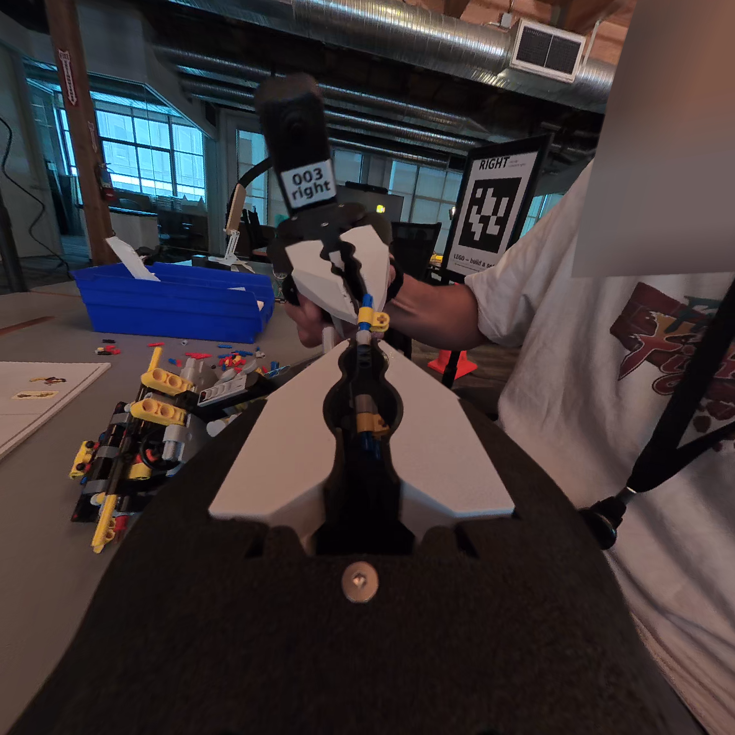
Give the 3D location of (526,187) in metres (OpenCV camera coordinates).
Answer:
(0.325, -0.368, 0.628)

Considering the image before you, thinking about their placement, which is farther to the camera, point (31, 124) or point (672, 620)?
point (31, 124)

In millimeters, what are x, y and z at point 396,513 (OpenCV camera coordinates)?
(7, 36, 77)

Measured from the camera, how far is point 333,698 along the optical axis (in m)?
0.039

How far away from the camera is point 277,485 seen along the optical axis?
2.72 inches

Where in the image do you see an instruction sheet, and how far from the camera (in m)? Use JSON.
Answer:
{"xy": [35, 394], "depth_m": 0.349}

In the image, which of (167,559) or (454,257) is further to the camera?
(454,257)

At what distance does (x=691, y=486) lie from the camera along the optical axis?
0.752ft

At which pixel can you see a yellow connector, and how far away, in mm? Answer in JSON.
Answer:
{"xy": [376, 320], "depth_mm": 151}

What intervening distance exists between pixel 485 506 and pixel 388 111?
626.1cm

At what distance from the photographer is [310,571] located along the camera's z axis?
51 mm

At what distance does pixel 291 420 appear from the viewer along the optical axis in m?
0.086

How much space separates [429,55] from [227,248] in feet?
10.101

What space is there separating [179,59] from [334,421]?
6.648 metres

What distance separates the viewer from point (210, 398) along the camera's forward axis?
0.515 ft

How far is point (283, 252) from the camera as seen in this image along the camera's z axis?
213mm

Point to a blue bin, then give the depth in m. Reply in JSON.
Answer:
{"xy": [174, 301], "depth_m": 0.532}

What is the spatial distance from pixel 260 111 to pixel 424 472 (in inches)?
9.48

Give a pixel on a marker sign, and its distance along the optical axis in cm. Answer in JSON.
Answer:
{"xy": [493, 211], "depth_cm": 71.3}

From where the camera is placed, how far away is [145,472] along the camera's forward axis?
0.178 meters

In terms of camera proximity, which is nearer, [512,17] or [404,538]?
[404,538]
